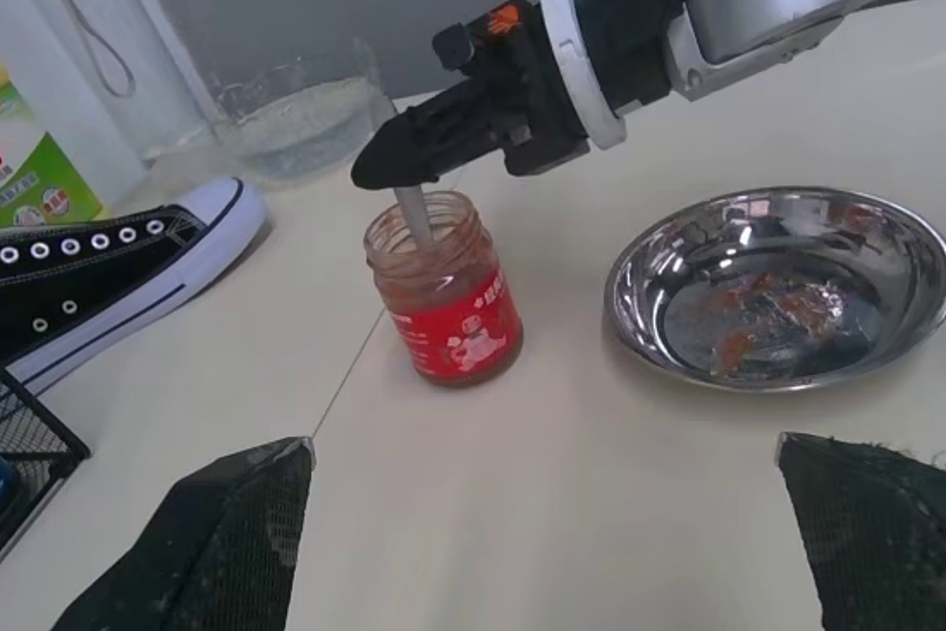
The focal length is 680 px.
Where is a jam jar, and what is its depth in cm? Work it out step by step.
Location: (448, 291)
Edges: (390, 311), (503, 269)
Apparent size = sqrt((503 - 390)^2 + (311 - 269)^2) = 121 px
Actual size ≈ 5.7 cm
Depth = focal length * actual size / apparent size = 680 * 5.7 / 121 = 32.0 cm
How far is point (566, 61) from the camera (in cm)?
23.0
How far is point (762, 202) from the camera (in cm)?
33.0
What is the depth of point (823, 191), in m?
0.32
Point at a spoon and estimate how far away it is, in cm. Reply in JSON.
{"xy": [415, 212], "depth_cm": 28.8}
